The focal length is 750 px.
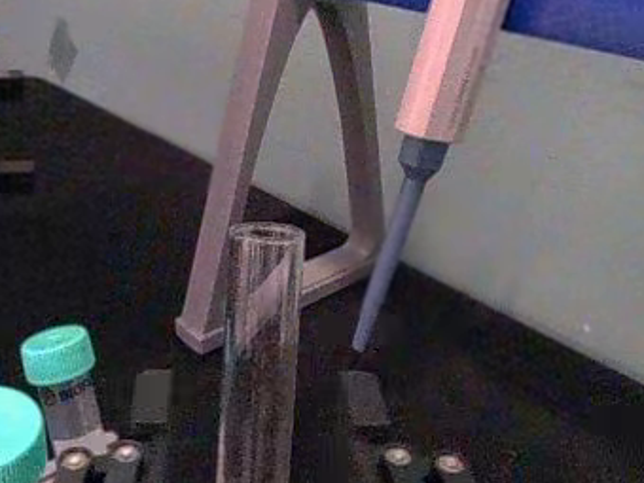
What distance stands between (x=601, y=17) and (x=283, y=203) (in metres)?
0.362

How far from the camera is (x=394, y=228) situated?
12.32 inches

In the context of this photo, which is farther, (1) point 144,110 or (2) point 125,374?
(1) point 144,110

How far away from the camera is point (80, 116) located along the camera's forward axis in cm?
74.8

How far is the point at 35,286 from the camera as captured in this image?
0.471m

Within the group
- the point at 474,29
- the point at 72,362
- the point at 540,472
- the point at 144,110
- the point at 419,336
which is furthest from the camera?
the point at 144,110

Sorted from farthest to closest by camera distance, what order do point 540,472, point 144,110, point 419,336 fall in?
point 144,110, point 419,336, point 540,472

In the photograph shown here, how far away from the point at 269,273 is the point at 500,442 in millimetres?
258

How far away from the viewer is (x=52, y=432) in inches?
8.87

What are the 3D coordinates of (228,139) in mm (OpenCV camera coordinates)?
(-50, -55, 395)

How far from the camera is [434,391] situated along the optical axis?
1.376 ft

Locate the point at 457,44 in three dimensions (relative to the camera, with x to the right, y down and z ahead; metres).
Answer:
(0.049, -0.072, 0.276)

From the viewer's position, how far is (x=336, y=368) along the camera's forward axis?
16.94 inches

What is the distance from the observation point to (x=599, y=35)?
10.60 inches

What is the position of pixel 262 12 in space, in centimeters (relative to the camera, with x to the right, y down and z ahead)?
(-3.0, -11.6, 37.0)

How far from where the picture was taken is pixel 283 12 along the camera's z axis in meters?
0.367

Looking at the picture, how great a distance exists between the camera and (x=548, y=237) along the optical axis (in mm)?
457

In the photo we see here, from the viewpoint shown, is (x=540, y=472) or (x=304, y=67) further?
(x=304, y=67)

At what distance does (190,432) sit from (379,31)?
0.282 meters

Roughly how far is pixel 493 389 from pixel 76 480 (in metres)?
0.325

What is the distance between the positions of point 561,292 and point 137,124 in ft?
1.478

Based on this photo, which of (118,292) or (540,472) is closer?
(540,472)

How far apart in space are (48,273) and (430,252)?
0.845 feet
